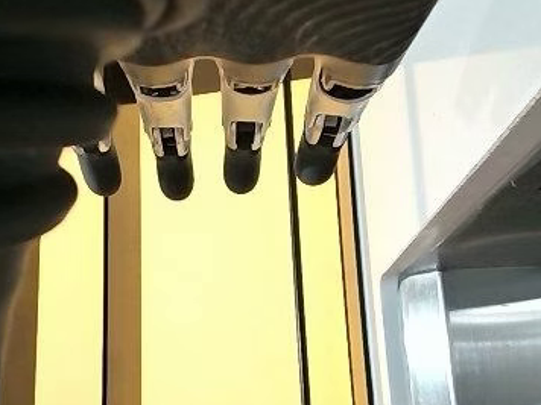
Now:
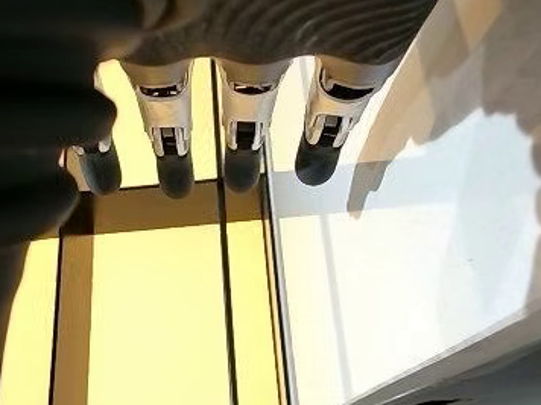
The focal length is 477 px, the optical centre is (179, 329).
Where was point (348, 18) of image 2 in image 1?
on the gripper
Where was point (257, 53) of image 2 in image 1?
on the gripper
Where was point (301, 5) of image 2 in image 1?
on the gripper
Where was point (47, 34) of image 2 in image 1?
on the gripper
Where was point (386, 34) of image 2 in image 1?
on the gripper
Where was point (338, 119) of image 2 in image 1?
on the gripper
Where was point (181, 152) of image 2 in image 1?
on the gripper
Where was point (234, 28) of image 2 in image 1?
on the gripper
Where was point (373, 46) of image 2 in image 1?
on the gripper
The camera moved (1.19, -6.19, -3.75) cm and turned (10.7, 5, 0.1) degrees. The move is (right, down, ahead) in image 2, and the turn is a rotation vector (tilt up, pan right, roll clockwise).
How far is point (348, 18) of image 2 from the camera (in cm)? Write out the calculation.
In image 1: it moves with the camera, so can't triangulate
Depth by eye ≈ 7.8 cm
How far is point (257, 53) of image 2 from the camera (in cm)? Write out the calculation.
In image 1: it moves with the camera, so can't triangulate
Depth by eye ≈ 8.7 cm
